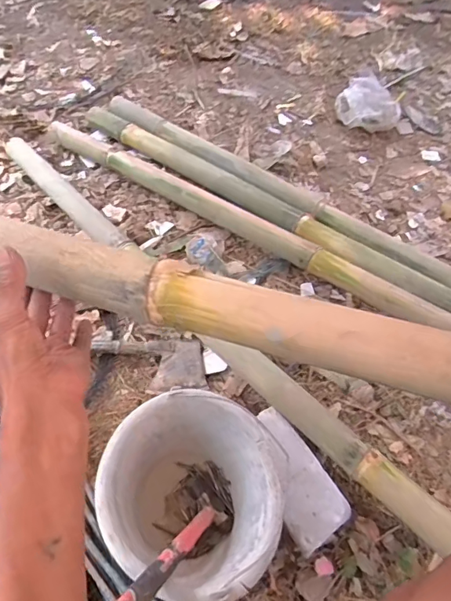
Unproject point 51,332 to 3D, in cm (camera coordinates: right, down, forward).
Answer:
(-16.8, 3.0, 44.8)

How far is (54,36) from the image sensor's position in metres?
1.673

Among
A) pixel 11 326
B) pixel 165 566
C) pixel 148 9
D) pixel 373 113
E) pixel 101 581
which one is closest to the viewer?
pixel 11 326

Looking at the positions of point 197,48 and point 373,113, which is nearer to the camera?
point 373,113

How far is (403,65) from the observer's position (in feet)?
4.880

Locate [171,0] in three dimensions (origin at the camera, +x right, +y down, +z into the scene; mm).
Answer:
(-209, -1173, 1814)

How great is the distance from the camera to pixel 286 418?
77.9cm

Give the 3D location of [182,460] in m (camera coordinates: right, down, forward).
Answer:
(-0.074, 0.273, 0.795)

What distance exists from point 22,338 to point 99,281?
3.13 inches

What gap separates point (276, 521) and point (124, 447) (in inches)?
9.05

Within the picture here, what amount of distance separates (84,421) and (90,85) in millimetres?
1435

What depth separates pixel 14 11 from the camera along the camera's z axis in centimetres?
177.5

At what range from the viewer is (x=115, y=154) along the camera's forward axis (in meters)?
1.200

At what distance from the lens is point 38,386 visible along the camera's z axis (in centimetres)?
35.5

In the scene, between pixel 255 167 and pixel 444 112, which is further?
pixel 444 112

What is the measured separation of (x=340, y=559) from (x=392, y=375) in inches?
20.92

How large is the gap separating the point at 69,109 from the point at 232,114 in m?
0.506

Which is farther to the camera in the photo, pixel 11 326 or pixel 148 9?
pixel 148 9

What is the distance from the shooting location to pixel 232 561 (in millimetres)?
638

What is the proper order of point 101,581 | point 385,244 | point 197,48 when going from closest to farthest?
point 101,581 → point 385,244 → point 197,48

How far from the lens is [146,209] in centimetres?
117.7

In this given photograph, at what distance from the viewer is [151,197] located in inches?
46.97

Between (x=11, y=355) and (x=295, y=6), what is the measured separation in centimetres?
188.6
